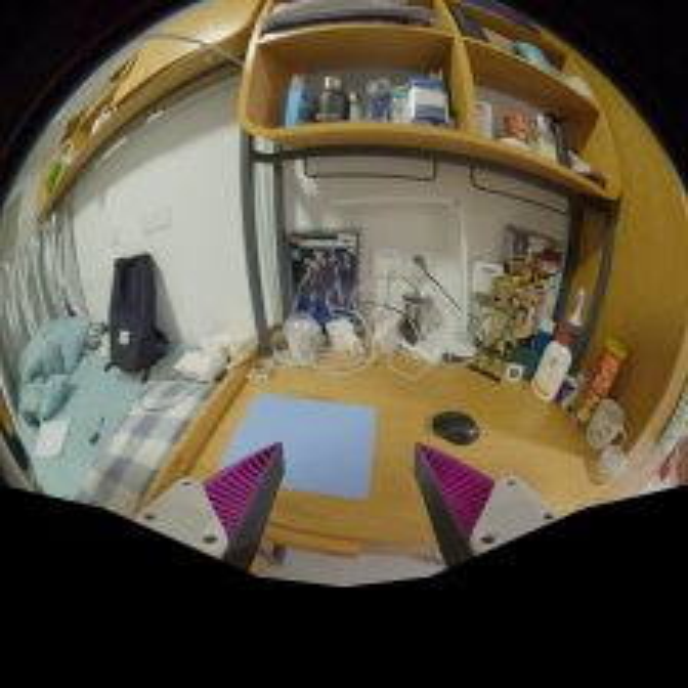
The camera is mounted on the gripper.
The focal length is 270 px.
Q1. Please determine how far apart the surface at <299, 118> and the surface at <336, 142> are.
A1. 4 inches.

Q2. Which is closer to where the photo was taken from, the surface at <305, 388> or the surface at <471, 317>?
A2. The surface at <305, 388>.

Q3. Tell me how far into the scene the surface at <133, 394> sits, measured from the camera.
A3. 29 inches.

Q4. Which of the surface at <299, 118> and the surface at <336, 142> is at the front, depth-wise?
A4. The surface at <299, 118>.

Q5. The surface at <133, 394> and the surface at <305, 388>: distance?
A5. 27 inches.

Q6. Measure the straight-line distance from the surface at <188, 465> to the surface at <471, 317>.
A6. 32 inches.

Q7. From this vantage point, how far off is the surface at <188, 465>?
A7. 16 inches.

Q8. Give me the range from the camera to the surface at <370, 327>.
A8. 33 inches.

